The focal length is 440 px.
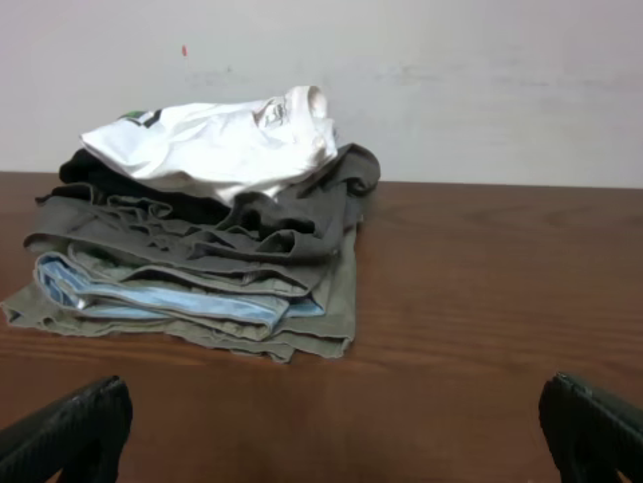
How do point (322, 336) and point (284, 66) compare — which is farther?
point (284, 66)

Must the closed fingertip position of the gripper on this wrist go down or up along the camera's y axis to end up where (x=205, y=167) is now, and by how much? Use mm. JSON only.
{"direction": "up", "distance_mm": 95}

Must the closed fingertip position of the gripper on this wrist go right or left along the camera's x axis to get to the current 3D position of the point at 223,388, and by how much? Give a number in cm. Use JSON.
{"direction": "left", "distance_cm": 7.1}

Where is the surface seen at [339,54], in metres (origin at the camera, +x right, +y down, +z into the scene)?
(0.023, -0.231, 0.536)

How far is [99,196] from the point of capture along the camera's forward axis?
0.386m

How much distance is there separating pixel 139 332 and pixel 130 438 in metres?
0.091

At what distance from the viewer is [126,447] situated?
265 mm

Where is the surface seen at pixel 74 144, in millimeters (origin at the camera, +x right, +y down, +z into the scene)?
(-340, -134, 609)

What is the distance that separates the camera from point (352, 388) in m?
0.303

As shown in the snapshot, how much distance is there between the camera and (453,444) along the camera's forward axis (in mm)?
266

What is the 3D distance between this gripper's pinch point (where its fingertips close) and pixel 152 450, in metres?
0.219

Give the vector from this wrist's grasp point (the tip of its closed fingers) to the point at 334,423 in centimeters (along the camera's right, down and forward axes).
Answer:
(0.6, 8.3, 18.5)

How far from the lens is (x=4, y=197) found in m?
0.559

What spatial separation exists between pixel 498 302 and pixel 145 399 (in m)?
0.297

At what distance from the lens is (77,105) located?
0.582 m

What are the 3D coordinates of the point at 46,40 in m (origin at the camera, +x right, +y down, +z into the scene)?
(-0.337, -0.246, 0.542)

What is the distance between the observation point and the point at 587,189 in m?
0.597

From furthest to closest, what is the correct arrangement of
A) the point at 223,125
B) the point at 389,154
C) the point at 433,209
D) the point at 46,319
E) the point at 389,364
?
the point at 389,154 > the point at 433,209 > the point at 223,125 > the point at 46,319 > the point at 389,364

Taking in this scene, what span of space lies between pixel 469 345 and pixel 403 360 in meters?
0.057

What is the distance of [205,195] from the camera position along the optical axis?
363 mm

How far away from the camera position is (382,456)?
0.852 ft

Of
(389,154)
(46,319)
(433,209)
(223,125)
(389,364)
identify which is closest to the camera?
(389,364)

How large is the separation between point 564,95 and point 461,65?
145 mm

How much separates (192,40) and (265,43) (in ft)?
0.295

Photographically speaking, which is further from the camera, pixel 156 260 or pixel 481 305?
pixel 481 305

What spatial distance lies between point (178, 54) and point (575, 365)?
1.772 feet

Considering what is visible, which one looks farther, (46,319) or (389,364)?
(46,319)
